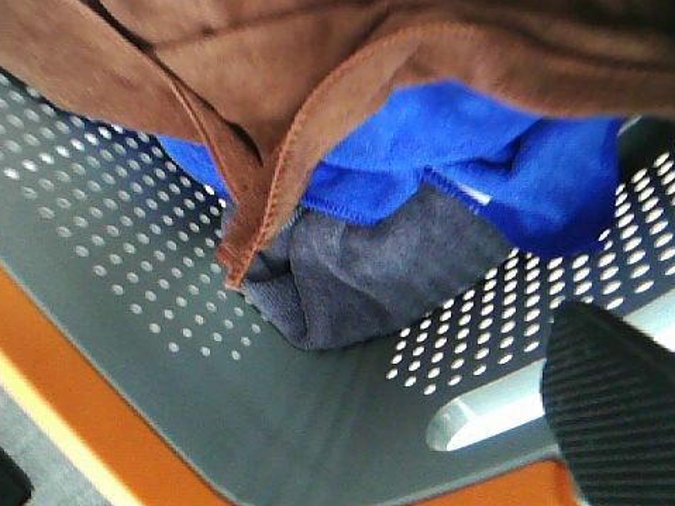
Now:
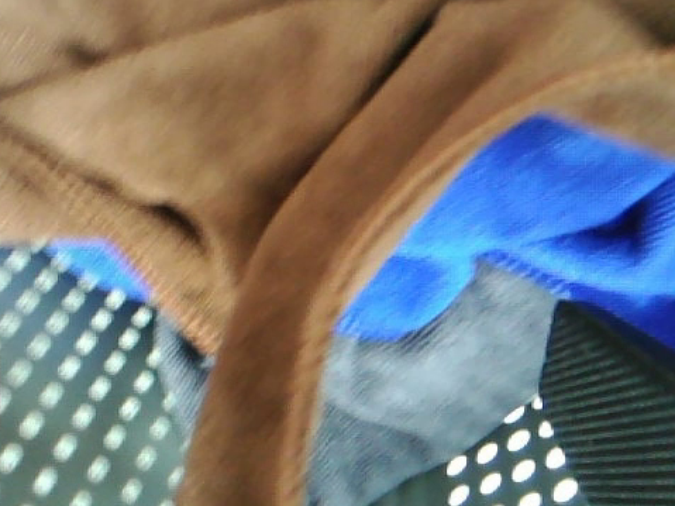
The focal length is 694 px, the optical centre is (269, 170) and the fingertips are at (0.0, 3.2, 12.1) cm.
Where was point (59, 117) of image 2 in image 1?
[188, 62]
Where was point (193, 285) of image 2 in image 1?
[247, 183]
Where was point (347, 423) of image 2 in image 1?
[335, 285]
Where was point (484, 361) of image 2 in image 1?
[424, 251]
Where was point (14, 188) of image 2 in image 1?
[159, 97]
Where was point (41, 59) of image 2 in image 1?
[184, 29]
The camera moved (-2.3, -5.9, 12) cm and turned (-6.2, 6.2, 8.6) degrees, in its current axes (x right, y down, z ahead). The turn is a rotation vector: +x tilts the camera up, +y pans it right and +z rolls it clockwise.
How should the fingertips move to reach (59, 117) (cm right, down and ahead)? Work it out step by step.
Same point in image 1: (188, 62)
Lens distortion: small
With the camera's turn undone = (188, 62) rotated by (6.2, -6.2, -8.6) degrees = (86, 0)
Disparity in y = 0 - 117 = -117 px
Pixels from centre = 0 - 170 = -170 px
Depth = (focal length * move down - pixels from centre * move ahead) / disparity = (694 * (-5.9) - (-170) * 12) / (-117) = (-4094.6 - (-2040)) / (-117) = -2054.6 / (-117) = 17.6 cm
Right of the camera = (x - centre x) * depth / focal length = (59 - 269) * 17.6 / 694 = -5.3 cm
Down from the camera = (y - centre y) * depth / focal length = (117 - 170) * 17.6 / 694 = -1.3 cm
Offset = (right, down, depth) - fingertips = (-5.3, -1.3, 17.6) - (0.0, 3.2, 12.1) = (-5.3, -4.5, 5.5) cm
Between the fingers? no
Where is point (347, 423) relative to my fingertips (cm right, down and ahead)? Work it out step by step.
Same point in image 1: (335, 285)
Lens distortion: small
With the camera's turn undone = (335, 285) rotated by (6.2, -6.2, -8.6) degrees = (270, 203)
Disparity in y = 203 - 423 = -220 px
Pixels from centre = 203 - 170 = 33 px
Depth = (focal length * move down - pixels from centre * move ahead) / disparity = (694 * (-5.9) - 33 * 12) / (-220) = (-4094.6 - 396) / (-220) = -4490.6 / (-220) = 20.4 cm
Right of the camera = (x - centre x) * depth / focal length = (347 - 269) * 20.4 / 694 = 2.3 cm
Down from the camera = (y - centre y) * depth / focal length = (423 - 170) * 20.4 / 694 = 7.4 cm
Offset = (right, down, depth) - fingertips = (2.3, 7.4, 20.4) - (0.0, 3.2, 12.1) = (2.3, 4.2, 8.3) cm
Between the fingers? no
